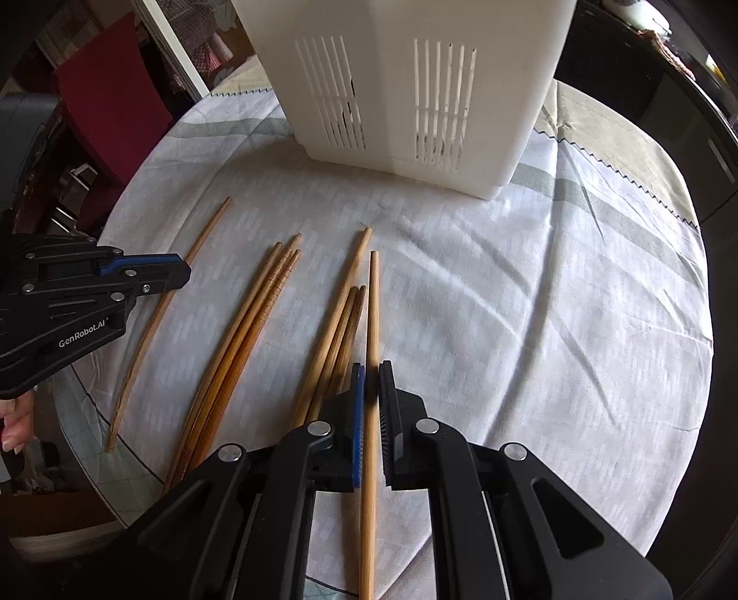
The distance from the camera to the spot at pixel (510, 175) is 126 mm.
Seen from the camera, the basket located at (415, 93) lies at a depth of 97 mm.
Of the two, the spot at pixel (262, 293) and the spot at pixel (381, 111), the one nearest the camera is the spot at pixel (381, 111).
The camera is separated from the spot at pixel (419, 143) by 129 mm.
Seen from the camera, the spot at pixel (495, 375) lies at a depth of 126 mm.
The camera sees the spot at pixel (382, 356) at a depth of 136 mm.
